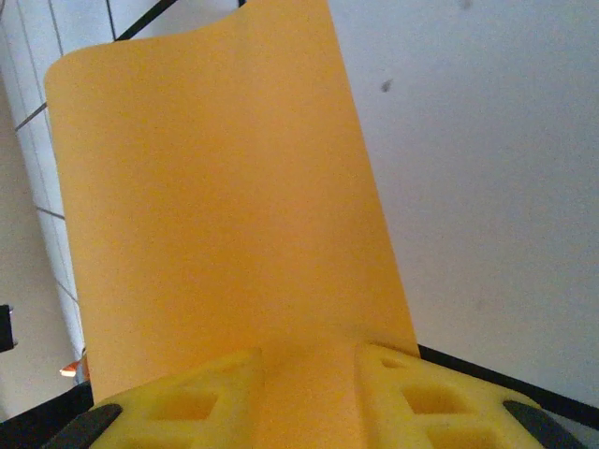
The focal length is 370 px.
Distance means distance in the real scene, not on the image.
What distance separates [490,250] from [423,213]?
0.047ft

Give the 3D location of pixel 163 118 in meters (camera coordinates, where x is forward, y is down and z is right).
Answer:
(0.108, -0.032, -0.040)

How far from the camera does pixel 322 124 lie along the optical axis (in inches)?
3.23

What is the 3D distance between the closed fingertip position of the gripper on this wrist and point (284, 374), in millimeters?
12

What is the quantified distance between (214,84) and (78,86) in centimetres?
4.5

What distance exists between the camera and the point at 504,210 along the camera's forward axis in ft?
0.205

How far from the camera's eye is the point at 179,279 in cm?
11.1

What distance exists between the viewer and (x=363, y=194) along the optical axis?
8.0 cm

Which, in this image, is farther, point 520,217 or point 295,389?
point 295,389

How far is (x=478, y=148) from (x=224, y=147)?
0.065m

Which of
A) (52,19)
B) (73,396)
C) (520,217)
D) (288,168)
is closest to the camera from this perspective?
(520,217)

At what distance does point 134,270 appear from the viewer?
0.112 metres

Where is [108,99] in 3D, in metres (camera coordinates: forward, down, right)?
(0.110, -0.039, -0.057)

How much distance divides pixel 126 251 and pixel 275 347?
54mm

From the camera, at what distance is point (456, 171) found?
0.067m

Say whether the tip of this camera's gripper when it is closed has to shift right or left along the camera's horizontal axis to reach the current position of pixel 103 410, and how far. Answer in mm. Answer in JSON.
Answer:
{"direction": "left", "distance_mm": 36}

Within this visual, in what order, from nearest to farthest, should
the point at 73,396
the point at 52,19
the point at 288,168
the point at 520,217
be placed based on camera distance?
the point at 520,217 → the point at 288,168 → the point at 73,396 → the point at 52,19

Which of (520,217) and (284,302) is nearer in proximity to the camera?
(520,217)

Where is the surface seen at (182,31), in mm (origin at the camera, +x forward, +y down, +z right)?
(124, -67, -40)

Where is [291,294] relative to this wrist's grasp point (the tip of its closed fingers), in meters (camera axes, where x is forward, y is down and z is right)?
(0.003, -0.017, -0.004)

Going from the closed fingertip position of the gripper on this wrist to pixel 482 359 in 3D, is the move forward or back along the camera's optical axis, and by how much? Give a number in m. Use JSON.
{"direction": "back", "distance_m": 0.022}

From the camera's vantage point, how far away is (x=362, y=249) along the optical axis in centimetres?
8.2

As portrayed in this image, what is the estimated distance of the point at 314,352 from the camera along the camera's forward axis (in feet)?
0.313

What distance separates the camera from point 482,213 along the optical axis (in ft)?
0.214

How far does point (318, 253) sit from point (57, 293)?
0.586 metres

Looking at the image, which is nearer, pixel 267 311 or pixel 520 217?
pixel 520 217

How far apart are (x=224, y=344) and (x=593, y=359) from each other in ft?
0.288
